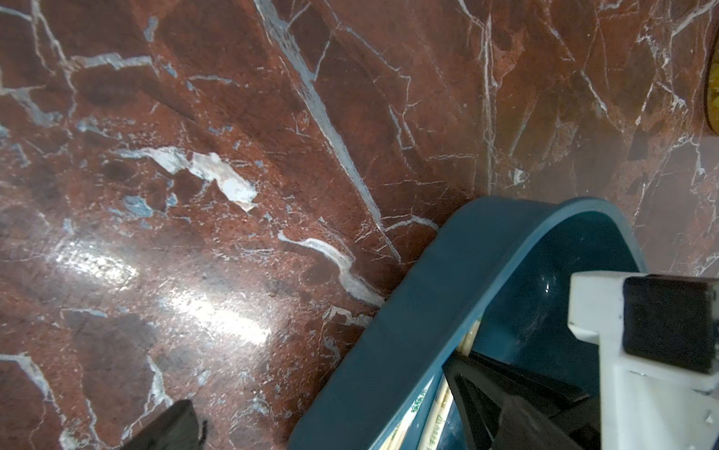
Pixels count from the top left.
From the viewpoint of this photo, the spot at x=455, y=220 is 179 millimeters away.
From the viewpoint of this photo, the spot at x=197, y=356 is 153 millimeters away.
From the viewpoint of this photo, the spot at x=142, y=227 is 129 millimeters away.
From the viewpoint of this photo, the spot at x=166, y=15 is 116 millimeters away.
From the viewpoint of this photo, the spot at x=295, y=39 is 135 millimeters away.
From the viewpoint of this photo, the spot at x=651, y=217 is 293 millimeters away.
